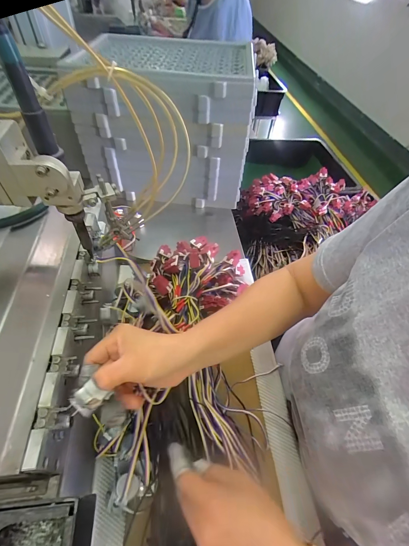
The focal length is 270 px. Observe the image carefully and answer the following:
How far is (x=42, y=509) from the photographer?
18.3 centimetres

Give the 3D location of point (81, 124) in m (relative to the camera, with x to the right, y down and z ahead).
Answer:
(-0.278, -0.336, 0.607)

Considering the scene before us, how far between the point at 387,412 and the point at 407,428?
0.01 metres

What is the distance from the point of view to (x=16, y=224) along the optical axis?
0.32 meters

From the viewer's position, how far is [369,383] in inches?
8.12

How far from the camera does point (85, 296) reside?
0.32 meters

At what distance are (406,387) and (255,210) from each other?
72.3cm

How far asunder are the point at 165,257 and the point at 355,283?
1.062 feet

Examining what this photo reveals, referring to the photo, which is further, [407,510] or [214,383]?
[214,383]

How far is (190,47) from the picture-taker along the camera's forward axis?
0.66m

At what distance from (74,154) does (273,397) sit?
2.655ft

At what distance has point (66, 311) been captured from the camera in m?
0.28

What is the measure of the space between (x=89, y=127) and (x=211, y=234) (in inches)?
15.67

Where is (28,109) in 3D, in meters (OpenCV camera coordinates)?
(-0.131, -0.122, 0.200)

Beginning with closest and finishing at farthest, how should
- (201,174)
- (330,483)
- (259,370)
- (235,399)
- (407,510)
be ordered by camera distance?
(407,510)
(330,483)
(235,399)
(259,370)
(201,174)

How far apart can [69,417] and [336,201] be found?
0.88m

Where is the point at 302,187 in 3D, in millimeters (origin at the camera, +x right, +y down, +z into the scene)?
(307, -268, 846)

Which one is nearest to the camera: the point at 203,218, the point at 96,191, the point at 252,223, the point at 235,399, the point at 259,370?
the point at 96,191

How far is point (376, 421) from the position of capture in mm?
196

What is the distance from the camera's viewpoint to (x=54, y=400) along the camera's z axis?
23.2 centimetres

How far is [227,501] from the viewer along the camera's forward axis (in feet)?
0.80

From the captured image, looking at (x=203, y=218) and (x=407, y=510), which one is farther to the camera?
(x=203, y=218)
